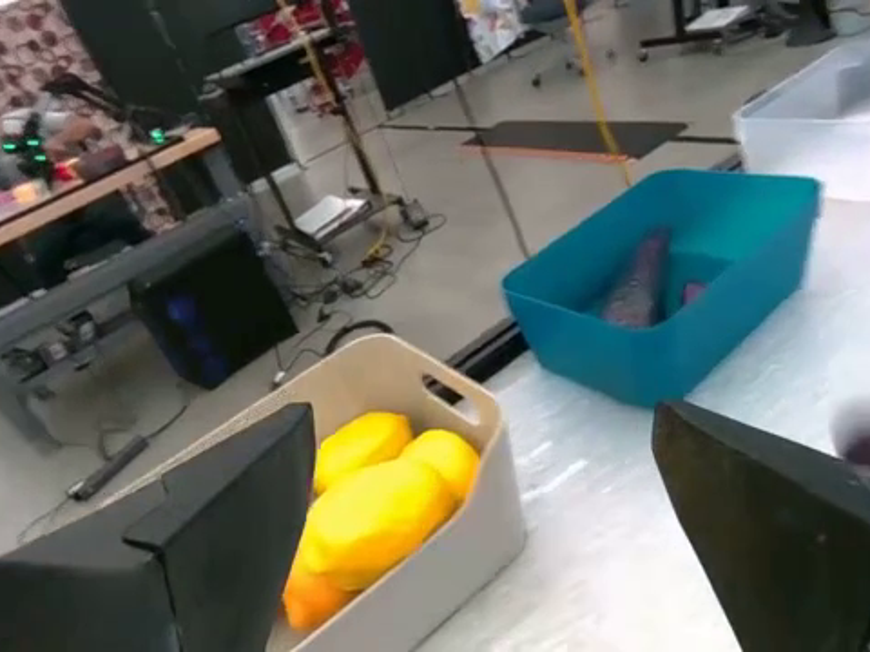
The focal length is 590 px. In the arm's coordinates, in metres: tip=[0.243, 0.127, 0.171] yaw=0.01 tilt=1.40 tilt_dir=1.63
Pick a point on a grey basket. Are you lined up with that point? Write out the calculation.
Grey basket: at (483, 533)
Spot straight below the gripper: below the picture
Error right in the picture ≈ -0.026 m
Error up in the picture ≈ 0.100 m
Picture right, in the arm's axes = (cos(yaw), sin(yaw)) = (cos(0.01), sin(0.01)) = (1.000, 0.010)
Picture up, in the arm's axes = (-sin(yaw), cos(yaw)) = (-0.010, 1.000)
Move = error right × picture right + error up × picture up = -0.026 × (1.000, 0.010) + 0.100 × (-0.010, 1.000) = (-0.027, 0.100) m
Goal = tip + move = (0.243, 0.127) + (-0.027, 0.100) = (0.216, 0.227) m
Length of the move = √((-0.027)² + 0.100²) = 0.104 m
Lined up (within 0.02 m)? 0.104 ≥ 0.02, so no
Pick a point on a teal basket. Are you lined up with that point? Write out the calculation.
Teal basket: at (667, 272)
Spot straight below the gripper: below the picture
Error right in the picture ≈ 0.129 m
Error up in the picture ≈ 0.315 m
Picture right, in the arm's axes = (cos(yaw), sin(yaw)) = (cos(0.01), sin(0.01)) = (1.000, 0.010)
Picture up, in the arm's axes = (-sin(yaw), cos(yaw)) = (-0.010, 1.000)
Move = error right × picture right + error up × picture up = 0.129 × (1.000, 0.010) + 0.315 × (-0.010, 1.000) = (0.126, 0.316) m
Goal = tip + move = (0.243, 0.127) + (0.126, 0.316) = (0.369, 0.443) m
Length of the move = √(0.126² + 0.316²) = 0.340 m
Lined up (within 0.02 m)? 0.340 ≥ 0.02, so no
